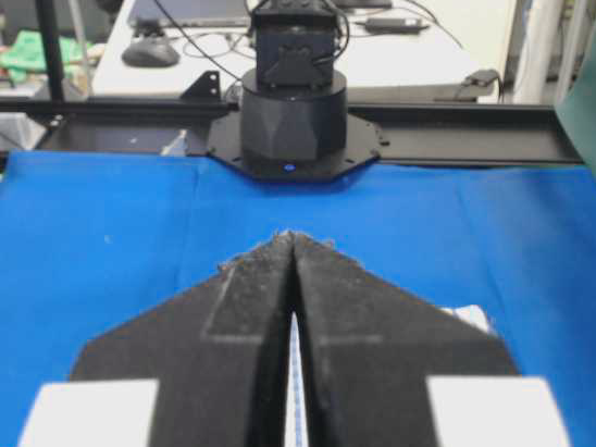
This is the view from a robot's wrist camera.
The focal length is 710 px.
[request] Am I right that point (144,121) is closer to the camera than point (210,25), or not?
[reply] yes
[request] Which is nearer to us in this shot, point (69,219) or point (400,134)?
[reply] point (69,219)
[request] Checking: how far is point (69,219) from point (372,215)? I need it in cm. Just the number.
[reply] 31.3
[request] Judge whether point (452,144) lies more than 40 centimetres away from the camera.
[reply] yes
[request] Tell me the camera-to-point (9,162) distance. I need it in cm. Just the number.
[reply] 81.2
